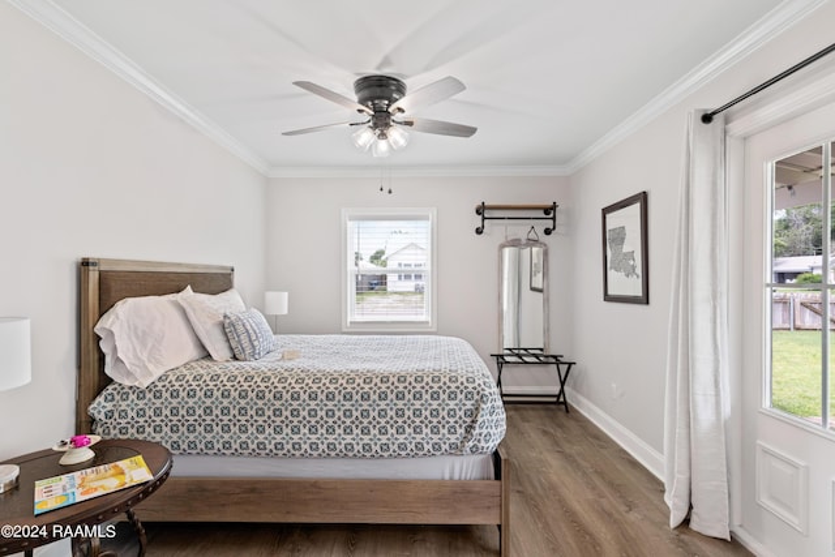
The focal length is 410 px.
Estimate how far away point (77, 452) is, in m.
1.597
